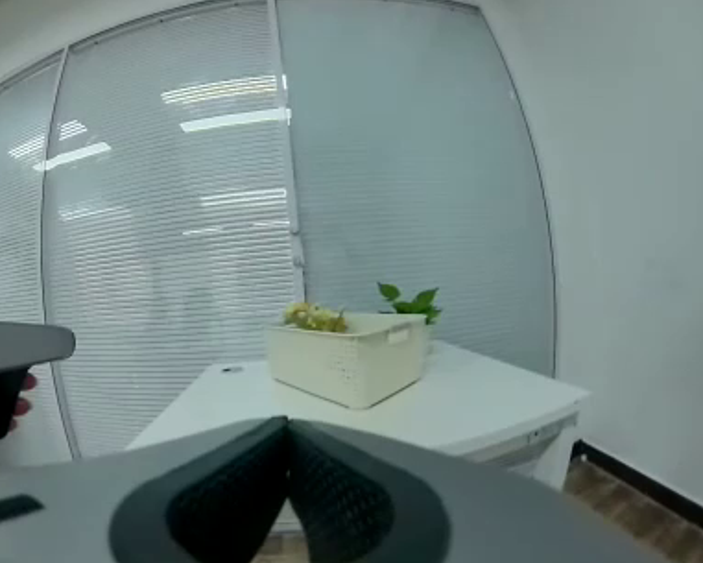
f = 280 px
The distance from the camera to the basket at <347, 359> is 49.2 centimeters.
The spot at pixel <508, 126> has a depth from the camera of 115.5 centimeters.
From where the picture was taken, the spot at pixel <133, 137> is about 82.7 centimeters away.
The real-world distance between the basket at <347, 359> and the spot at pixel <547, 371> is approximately 117.1 centimeters.
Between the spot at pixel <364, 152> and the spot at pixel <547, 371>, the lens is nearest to the spot at pixel <364, 152>.
